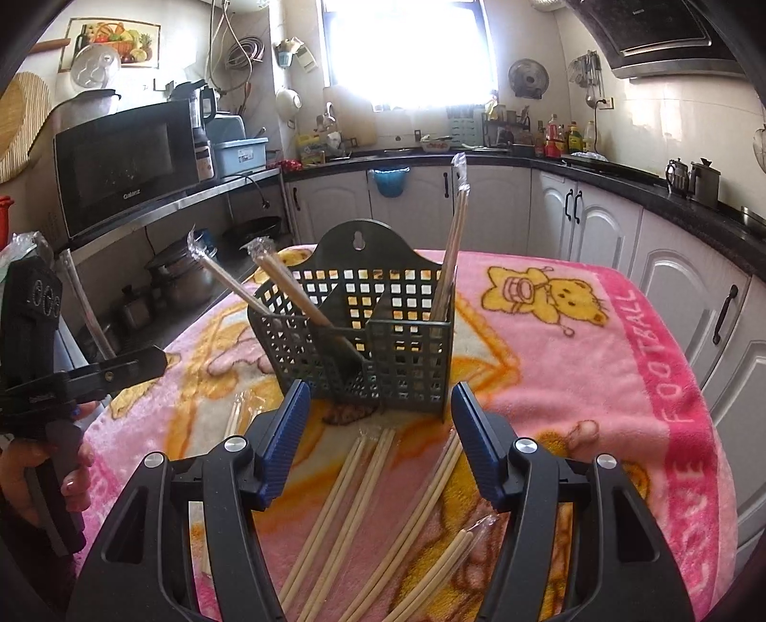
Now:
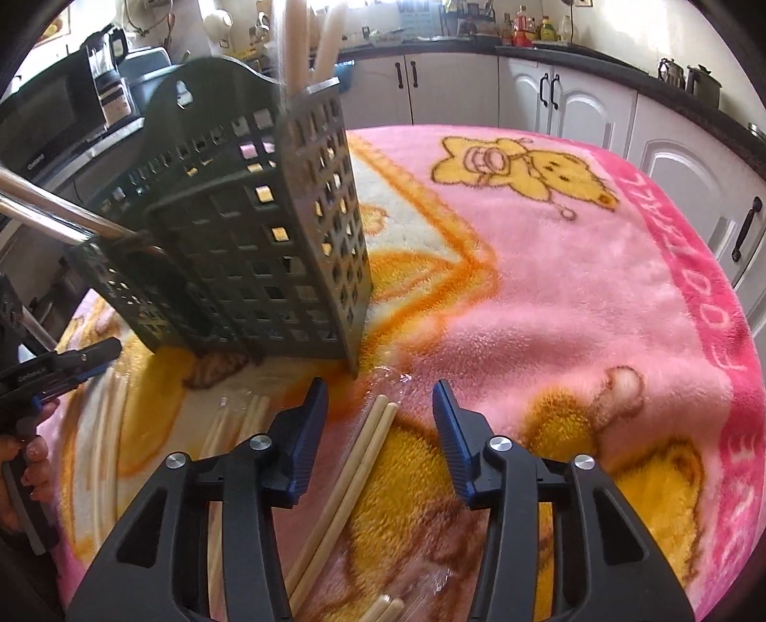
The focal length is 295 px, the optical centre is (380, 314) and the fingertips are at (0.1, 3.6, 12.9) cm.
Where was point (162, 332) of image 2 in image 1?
[317, 386]
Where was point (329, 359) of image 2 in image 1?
[428, 412]
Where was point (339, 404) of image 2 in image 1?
[435, 436]
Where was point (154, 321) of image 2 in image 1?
[316, 378]
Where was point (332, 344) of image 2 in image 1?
[436, 403]
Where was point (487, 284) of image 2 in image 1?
[514, 378]
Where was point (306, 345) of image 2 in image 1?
[419, 403]
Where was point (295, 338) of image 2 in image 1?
[415, 399]
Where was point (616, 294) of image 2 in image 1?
[591, 383]
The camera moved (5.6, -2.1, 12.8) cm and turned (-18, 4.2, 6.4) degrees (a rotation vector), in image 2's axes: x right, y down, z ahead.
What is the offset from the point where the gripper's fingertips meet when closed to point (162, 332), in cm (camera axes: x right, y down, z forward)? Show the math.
Same point in image 1: (317, 386)
Lens distortion: too large to triangulate
Depth by eye ≈ 15.9 cm
Right of the camera ≈ -14.8 cm
Down from the camera ≈ 1.2 cm
From the fingertips = (right, down, depth) - fingertips = (-14.8, 1.2, 15.9) - (0.1, 3.6, 12.9) = (-14.9, -2.4, 3.0) cm
Between the fingers? no
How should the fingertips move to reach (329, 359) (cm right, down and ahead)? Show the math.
Same point in image 1: (428, 412)
Lens distortion: small
With the camera's turn undone = (428, 412) rotated by (18, -4.2, -6.4) degrees = (409, 311)
Parallax in x = 409 - 329 = 80 px
Pixels from centre = 409 - 380 = 29 px
Depth = (focal length · move right - pixels from centre · move ahead) / parallax = (295 · 5.6 - 29 · 12.8) / 80 = (1652 - 371.2) / 80 = 1280.8 / 80 = 16.0 cm
Right of the camera = (x - centre x) · depth / focal length = (329 - 380) · 16.0 / 295 = -2.8 cm
Down from the camera = (y - centre y) · depth / focal length = (359 - 314) · 16.0 / 295 = 2.4 cm
From the fingertips = (right, down, depth) - fingertips = (-2.8, 2.4, 16.0) - (0.1, 3.6, 12.9) = (-2.9, -1.2, 3.1) cm
Between the fingers? no
